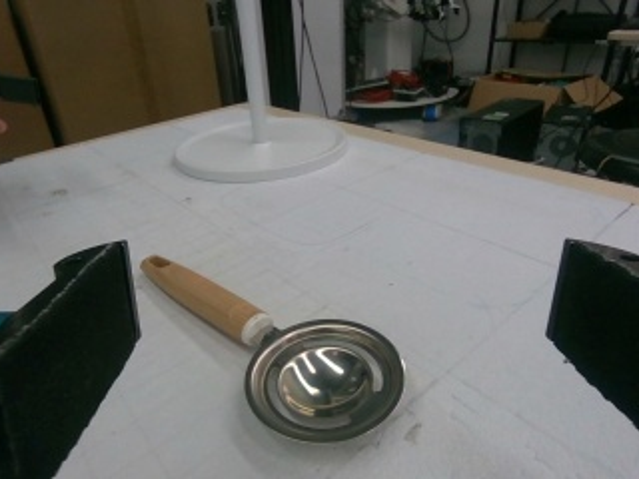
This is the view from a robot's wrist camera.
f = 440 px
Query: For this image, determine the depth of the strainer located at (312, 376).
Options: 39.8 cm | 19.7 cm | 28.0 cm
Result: 19.7 cm
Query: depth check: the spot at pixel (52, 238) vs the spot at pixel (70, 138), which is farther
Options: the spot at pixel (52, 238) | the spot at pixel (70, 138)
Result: the spot at pixel (70, 138)
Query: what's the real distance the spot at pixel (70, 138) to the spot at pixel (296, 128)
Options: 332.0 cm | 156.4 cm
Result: 156.4 cm
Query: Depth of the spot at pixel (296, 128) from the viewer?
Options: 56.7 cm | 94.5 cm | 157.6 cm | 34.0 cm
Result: 56.7 cm
